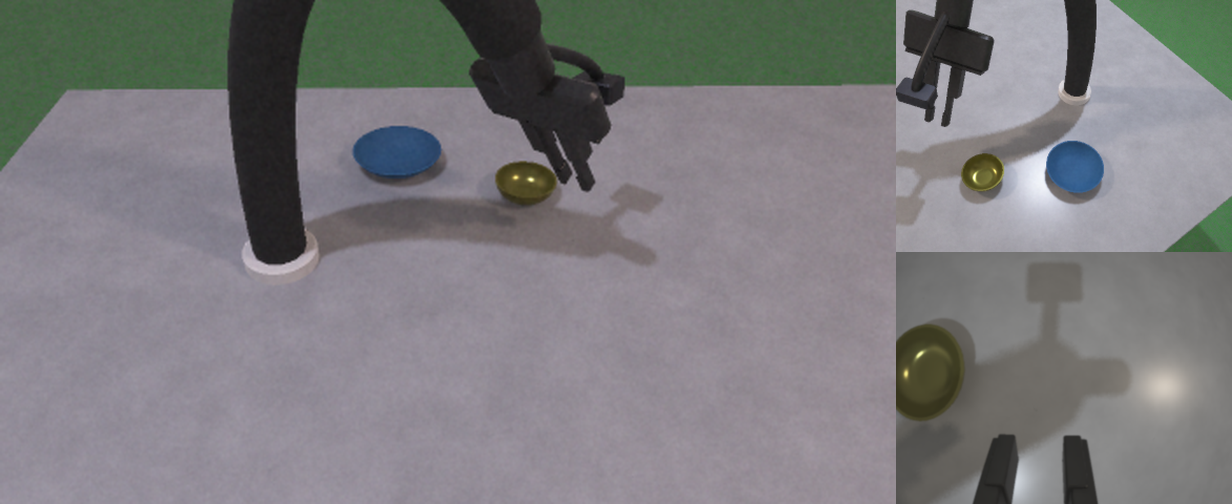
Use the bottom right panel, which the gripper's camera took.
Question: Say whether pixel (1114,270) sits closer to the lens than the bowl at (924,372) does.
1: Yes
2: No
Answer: 2: No

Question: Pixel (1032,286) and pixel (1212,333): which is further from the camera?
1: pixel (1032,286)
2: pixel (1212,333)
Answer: 2: pixel (1212,333)

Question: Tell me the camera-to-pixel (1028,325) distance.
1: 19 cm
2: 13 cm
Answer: 1: 19 cm

